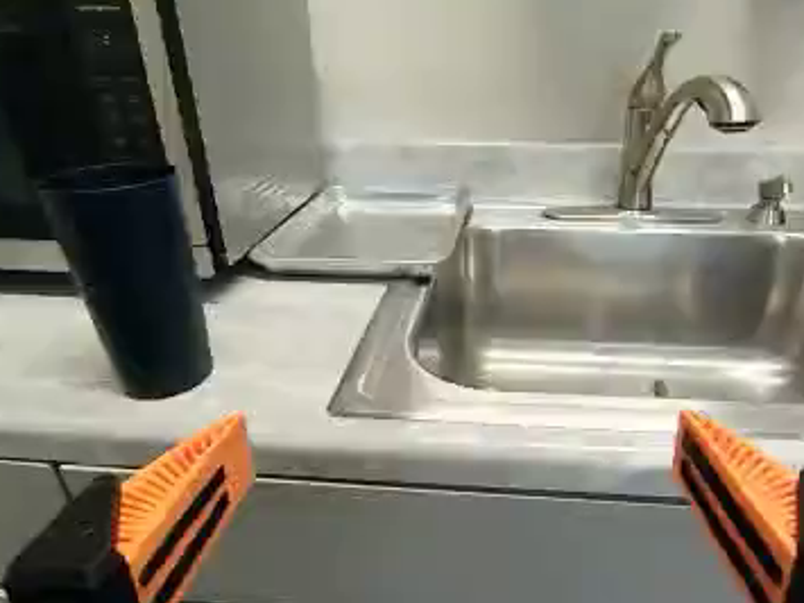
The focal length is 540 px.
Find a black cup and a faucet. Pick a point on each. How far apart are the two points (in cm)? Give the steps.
Black cup: at (116, 221), depth ~ 35.6 cm
Faucet: at (655, 112), depth ~ 73.2 cm
Difference across the image ~ 53.4 cm
Depth difference = 73.2 - 35.6 = 37.6 cm
Total distance = sqrt(difference across the image**2 + depth difference**2) = sqrt(53.4**2 + 37.6**2) = 65.3 cm
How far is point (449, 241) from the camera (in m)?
0.67
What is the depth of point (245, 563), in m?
0.46
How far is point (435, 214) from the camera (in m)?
0.84
